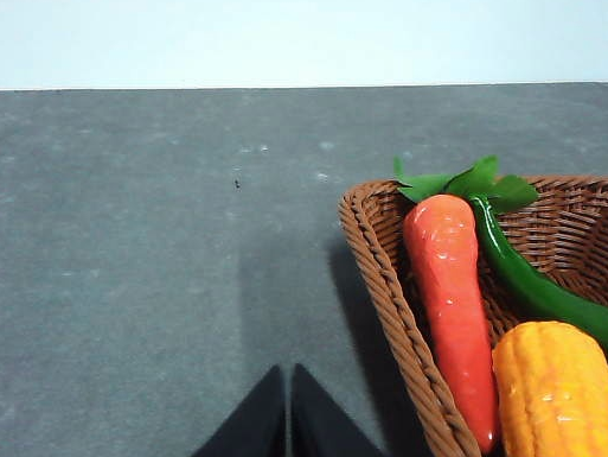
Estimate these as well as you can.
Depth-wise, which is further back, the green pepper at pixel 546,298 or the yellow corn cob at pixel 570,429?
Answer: the green pepper
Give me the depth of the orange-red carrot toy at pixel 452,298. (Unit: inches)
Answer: 10.8 in
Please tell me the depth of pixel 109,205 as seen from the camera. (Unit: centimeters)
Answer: 44.0 cm
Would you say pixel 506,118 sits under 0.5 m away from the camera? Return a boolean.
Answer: false
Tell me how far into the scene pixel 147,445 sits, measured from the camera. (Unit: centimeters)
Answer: 24.5 cm
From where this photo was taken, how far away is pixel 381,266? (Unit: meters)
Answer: 0.263 m
